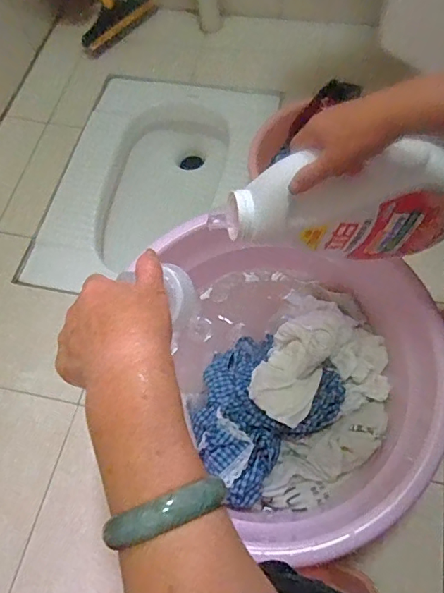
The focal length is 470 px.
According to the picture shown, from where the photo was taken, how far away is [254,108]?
3.285 feet

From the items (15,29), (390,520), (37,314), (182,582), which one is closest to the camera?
(182,582)

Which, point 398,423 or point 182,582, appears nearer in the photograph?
point 182,582

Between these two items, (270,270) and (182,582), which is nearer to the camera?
(182,582)

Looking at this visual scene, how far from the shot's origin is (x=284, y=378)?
66.1 centimetres

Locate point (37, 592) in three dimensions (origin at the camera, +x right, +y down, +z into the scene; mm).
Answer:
(-257, 411, 696)

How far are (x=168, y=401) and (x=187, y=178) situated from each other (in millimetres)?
949

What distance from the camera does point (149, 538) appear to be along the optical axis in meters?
0.234

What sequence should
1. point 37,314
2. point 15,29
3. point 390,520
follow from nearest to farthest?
point 390,520, point 37,314, point 15,29

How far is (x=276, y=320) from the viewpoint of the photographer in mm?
793

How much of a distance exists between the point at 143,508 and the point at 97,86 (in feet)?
3.489

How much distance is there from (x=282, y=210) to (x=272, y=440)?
33.6cm

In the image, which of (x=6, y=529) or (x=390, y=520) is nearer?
(x=390, y=520)

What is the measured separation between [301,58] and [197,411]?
2.612 feet

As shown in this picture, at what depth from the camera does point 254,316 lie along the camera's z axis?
81.5cm

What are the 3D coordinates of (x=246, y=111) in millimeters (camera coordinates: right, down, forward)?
(53, -398, 993)

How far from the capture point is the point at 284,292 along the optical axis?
31.67 inches

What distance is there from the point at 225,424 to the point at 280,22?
899 mm

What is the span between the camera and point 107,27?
1.065m

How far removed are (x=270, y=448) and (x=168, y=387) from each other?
43.0 cm

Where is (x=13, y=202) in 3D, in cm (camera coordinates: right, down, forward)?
(-41.8, -19.0, 95.3)

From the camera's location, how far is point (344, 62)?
1006 millimetres

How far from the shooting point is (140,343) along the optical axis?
282 mm
